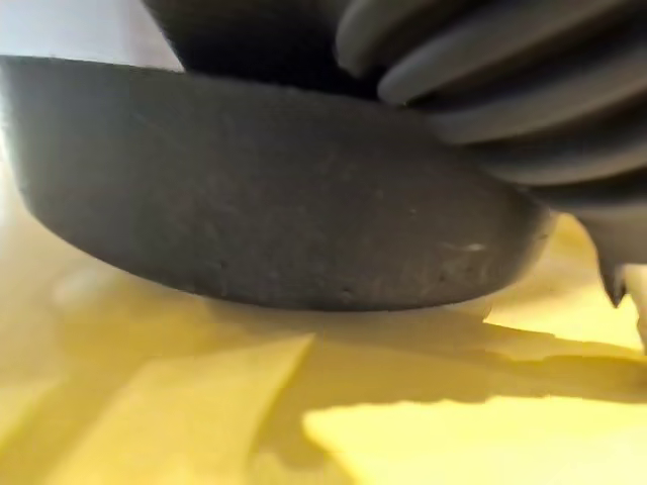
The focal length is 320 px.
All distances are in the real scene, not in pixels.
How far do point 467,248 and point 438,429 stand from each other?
0.053 meters

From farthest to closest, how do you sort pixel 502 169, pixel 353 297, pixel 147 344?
pixel 147 344 → pixel 353 297 → pixel 502 169

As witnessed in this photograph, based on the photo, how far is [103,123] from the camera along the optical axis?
0.233 ft

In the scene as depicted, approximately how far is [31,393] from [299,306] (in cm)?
7.5

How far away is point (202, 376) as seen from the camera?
101 mm

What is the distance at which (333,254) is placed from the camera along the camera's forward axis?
8.4 centimetres

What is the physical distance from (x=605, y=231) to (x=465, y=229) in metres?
0.028

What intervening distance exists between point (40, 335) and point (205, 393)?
65mm

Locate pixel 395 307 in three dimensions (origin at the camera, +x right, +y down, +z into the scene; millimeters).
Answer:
(18, 13, 87)

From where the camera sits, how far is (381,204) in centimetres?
7.9

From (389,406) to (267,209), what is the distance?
0.225 feet

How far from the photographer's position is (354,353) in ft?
0.368

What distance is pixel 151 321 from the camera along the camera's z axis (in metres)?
0.114

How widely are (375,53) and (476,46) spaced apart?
1.8 cm

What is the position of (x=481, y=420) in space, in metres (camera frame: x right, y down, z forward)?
(0.047, 0.050, 0.098)

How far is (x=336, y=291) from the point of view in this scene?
84mm

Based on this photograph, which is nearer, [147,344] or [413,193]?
[413,193]

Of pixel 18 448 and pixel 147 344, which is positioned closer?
pixel 18 448

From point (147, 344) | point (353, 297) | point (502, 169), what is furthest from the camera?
point (147, 344)

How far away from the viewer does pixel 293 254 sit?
0.084 metres

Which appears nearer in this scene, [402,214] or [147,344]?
[402,214]

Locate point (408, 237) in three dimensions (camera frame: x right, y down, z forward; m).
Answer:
(0.021, -0.006, 0.084)

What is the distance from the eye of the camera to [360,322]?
124 millimetres
